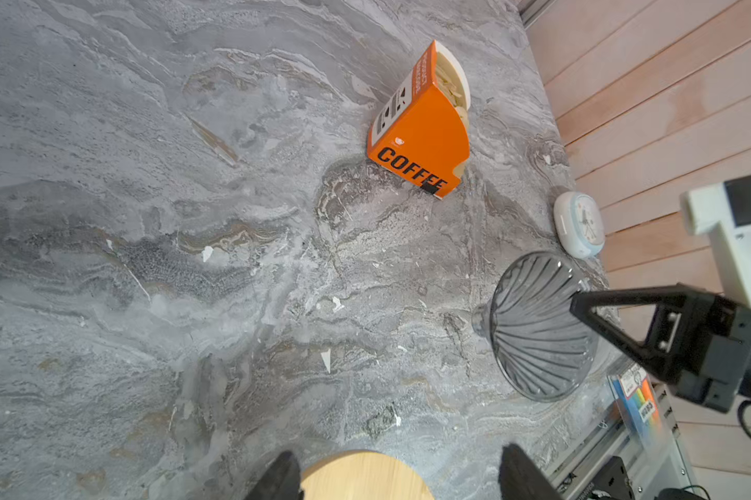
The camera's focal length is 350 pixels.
Along the gripper's pointing direction, would the orange stand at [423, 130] lie beyond a 9 in advance?
(1) Yes (2) No
Answer:
(1)
In the wrist camera image, what side-to-side and up-down translation aligns the tool tip with the orange stand?
(1) 1.2 in to the left and 1.8 in up (2) 1.2 in to the right and 1.8 in up (3) 1.2 in to the right and 1.8 in down (4) 1.2 in to the left and 1.8 in down
Answer:
(2)
